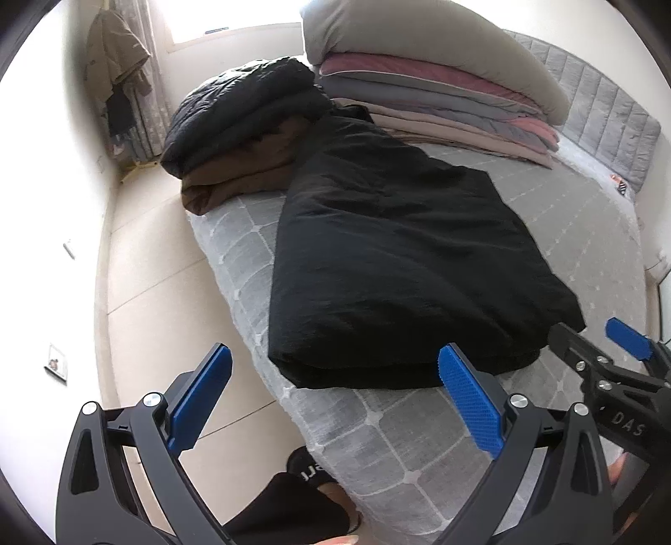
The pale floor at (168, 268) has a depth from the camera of 29 inches.
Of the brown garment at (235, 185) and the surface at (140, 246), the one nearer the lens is the brown garment at (235, 185).
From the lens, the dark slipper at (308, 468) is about 15 inches away.
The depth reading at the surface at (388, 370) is 6 inches.
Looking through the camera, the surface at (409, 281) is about 6 inches away.
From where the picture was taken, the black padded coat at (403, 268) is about 6 inches away.
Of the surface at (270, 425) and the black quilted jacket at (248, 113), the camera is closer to the black quilted jacket at (248, 113).
